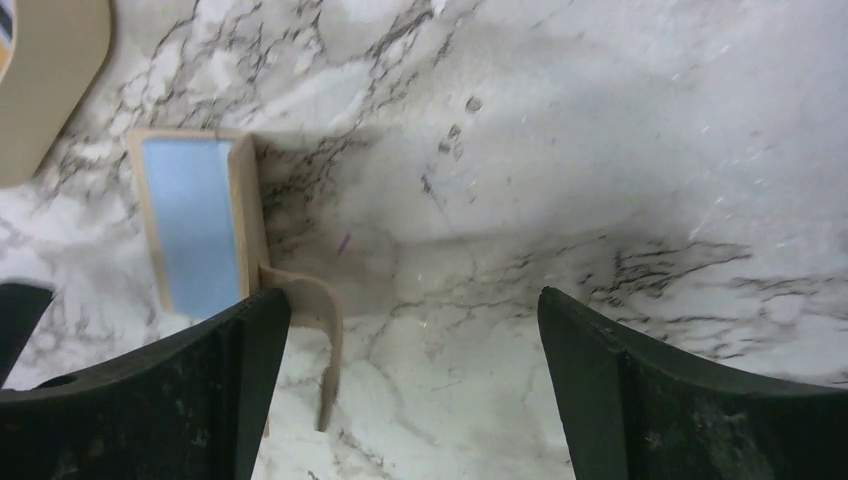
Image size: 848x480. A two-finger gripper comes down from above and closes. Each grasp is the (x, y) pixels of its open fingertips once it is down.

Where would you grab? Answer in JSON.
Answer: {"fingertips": [[312, 378], [356, 406]]}

